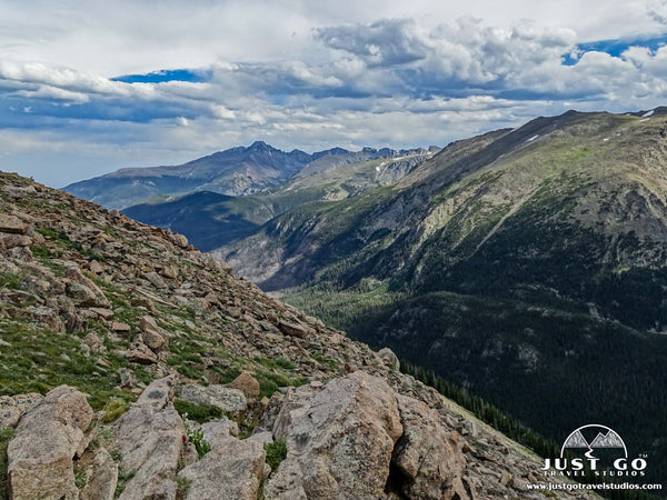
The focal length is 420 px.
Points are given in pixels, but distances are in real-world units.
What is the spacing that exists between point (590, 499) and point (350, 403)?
135 feet

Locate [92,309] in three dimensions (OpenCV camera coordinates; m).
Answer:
(-18.49, 4.57, 32.41)

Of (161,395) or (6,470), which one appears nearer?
(6,470)

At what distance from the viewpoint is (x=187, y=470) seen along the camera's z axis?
53.3 ft

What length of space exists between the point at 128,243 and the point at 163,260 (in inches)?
197

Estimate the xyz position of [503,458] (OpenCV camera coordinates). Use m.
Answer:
(15.74, 19.35, 39.16)

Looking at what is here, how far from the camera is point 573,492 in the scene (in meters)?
40.2

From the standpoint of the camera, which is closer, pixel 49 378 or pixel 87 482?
pixel 87 482

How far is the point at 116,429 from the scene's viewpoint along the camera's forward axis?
1872cm

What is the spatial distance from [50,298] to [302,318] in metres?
32.9

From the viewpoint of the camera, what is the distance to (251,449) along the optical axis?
17.5 m

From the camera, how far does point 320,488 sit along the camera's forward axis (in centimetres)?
1684

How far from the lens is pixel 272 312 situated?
53.2m

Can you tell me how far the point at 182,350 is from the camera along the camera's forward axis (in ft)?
110

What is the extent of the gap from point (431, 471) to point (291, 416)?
7.12 m

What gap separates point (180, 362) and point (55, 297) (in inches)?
422

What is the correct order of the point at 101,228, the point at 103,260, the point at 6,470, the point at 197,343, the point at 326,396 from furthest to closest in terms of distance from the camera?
the point at 101,228
the point at 103,260
the point at 197,343
the point at 326,396
the point at 6,470

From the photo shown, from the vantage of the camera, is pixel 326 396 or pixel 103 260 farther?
pixel 103 260

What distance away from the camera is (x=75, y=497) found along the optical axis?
13.7 m

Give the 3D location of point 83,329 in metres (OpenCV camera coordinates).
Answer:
(-17.98, 5.73, 30.39)

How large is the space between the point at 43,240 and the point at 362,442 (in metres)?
40.2

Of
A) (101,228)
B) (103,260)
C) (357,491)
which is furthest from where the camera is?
(101,228)

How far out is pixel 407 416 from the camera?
21391 mm
